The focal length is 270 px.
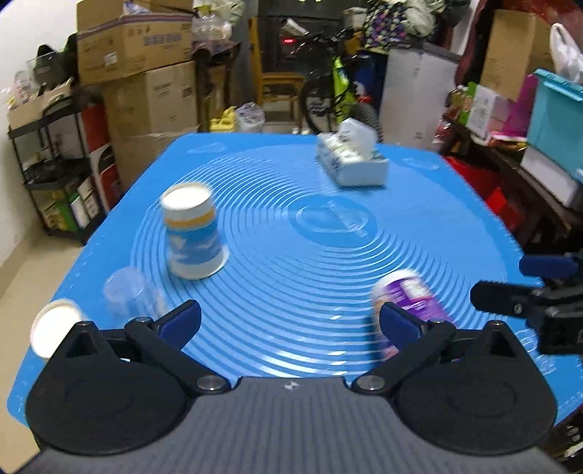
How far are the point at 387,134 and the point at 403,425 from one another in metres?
1.984

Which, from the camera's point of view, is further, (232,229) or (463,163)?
(463,163)

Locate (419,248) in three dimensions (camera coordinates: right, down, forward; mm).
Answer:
(170, 15, 336)

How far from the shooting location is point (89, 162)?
863mm

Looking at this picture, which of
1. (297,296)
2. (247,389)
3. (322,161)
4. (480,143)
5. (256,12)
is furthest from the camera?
(256,12)

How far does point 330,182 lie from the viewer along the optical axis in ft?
1.494

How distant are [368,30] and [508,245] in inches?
79.49

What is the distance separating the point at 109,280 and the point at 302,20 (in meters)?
3.199

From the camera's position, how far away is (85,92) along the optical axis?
746 mm

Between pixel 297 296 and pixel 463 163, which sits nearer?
pixel 297 296

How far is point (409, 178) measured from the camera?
497 millimetres

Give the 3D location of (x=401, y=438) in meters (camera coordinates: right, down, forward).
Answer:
(0.021, 0.039, 0.039)

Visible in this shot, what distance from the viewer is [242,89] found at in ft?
6.534

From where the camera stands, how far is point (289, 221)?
0.363 metres

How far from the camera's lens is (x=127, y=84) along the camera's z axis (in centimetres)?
74.3

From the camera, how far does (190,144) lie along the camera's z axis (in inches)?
22.33

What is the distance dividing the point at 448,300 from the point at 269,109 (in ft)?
8.383

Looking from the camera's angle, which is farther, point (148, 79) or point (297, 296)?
point (148, 79)

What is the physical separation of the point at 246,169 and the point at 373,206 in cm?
23.1

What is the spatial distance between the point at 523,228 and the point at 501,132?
0.406m

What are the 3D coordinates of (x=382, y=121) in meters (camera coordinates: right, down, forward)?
(0.683, -0.877, 1.846)

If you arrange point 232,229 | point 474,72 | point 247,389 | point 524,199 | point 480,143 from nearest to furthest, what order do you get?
point 247,389
point 232,229
point 524,199
point 480,143
point 474,72

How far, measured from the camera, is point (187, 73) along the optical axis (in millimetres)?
995
